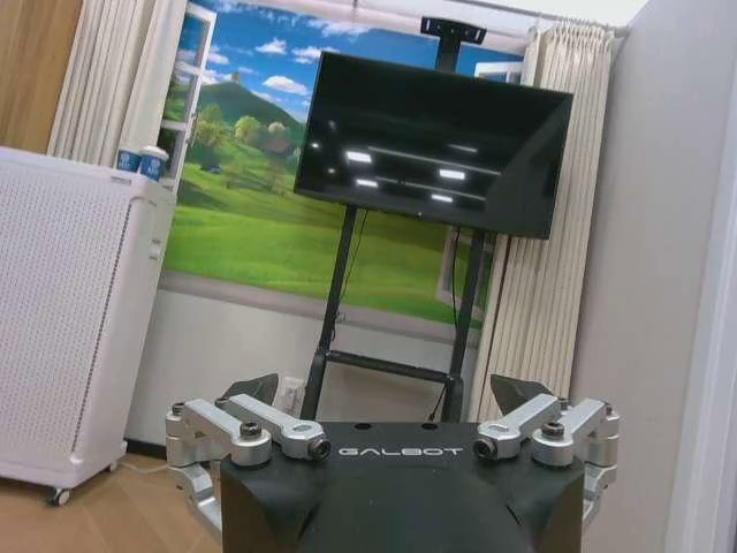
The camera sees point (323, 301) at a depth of one hundred ninety-one centimetres.
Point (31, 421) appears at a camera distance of one hundred forty centimetres.
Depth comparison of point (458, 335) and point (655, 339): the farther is point (458, 335).
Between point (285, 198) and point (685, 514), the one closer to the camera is point (685, 514).
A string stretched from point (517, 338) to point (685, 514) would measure seventy-nine centimetres.
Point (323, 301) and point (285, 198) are forty-seven centimetres apart.
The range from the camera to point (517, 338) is one hundred seventy-six centimetres.
